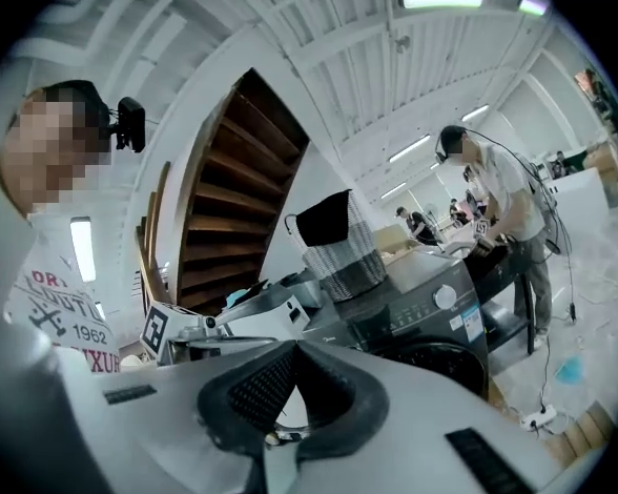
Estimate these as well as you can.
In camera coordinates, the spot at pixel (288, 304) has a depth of 0.93 m.
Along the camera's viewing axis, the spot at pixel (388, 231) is 1.66 m out.
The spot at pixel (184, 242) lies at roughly 1.01 m from the camera.
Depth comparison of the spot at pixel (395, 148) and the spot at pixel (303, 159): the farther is the spot at pixel (395, 148).
